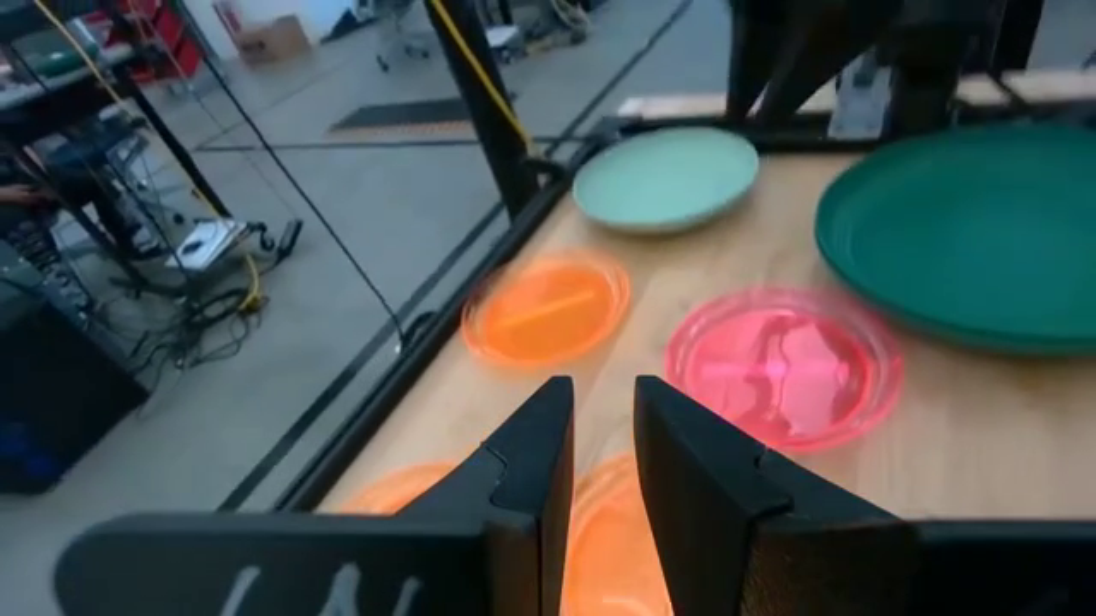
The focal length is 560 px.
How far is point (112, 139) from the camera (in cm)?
276.0
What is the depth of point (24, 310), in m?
1.863
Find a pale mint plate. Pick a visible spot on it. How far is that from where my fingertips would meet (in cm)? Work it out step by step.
Where the fingertips would meet: at (604, 410), depth: about 11.0 cm
Pale mint plate: at (667, 177), depth: about 63.5 cm
Forward = object depth - fingertip depth = 63.5 - 11.0 = 52.5 cm
Right of the fingertips: about 12.1 cm
Down from the fingertips: about -17.6 cm
Distance = sqrt(forward^2 + right^2 + down^2) = sqrt(52.5^2 + 12.1^2 + (-17.6)^2) = 56.7 cm
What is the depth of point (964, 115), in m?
0.560
